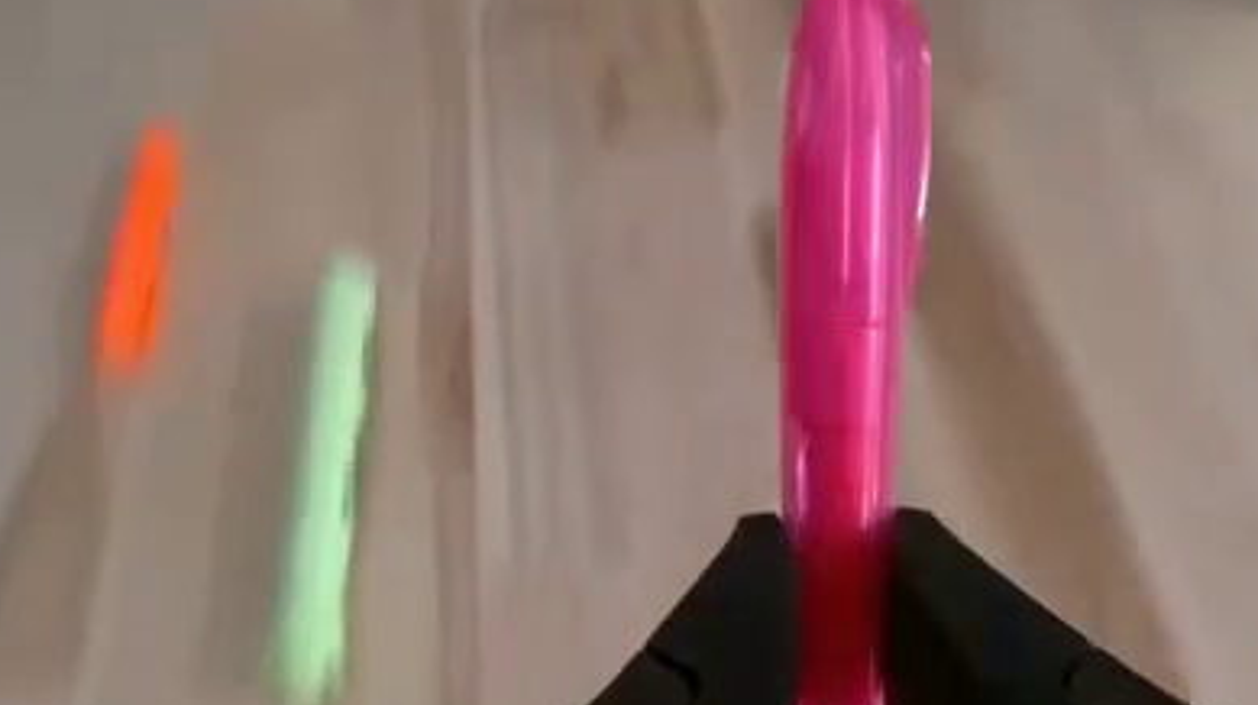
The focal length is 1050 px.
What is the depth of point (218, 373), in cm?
29.9
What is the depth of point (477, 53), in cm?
38.3
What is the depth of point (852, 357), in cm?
9.3
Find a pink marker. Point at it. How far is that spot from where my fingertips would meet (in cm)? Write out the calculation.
Where the fingertips would meet: at (849, 554), depth ~ 10.9 cm
Pink marker: at (858, 137), depth ~ 8.7 cm
Ahead = object depth - fingertip depth = 8.7 - 10.9 = -2.2 cm
Right of the fingertips ~ -0.1 cm
Down from the fingertips ~ -3.8 cm
Total distance = sqrt(ahead**2 + right**2 + down**2) = sqrt((-2.2)**2 + (-0.1)**2 + (-3.8)**2) = 4.4 cm
